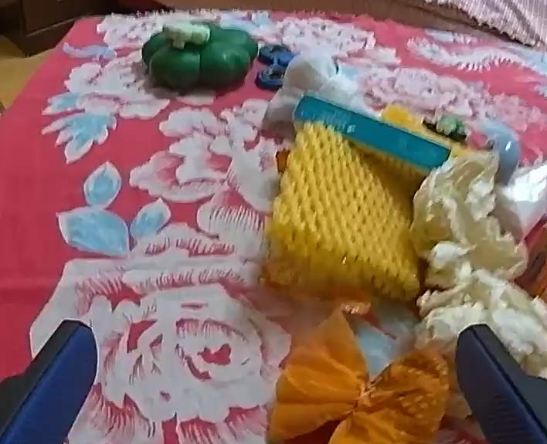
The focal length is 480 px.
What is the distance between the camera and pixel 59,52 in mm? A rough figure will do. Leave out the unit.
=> 400
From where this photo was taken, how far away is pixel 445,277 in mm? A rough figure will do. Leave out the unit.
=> 207
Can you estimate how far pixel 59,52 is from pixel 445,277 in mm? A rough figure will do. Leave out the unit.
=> 390
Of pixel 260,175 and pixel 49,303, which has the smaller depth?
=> pixel 49,303
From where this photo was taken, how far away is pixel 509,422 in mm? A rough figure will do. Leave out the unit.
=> 80
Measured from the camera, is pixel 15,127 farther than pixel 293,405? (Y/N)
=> Y.
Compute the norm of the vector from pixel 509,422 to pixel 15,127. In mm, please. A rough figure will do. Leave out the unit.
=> 352
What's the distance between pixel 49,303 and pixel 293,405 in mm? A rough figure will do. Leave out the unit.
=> 127
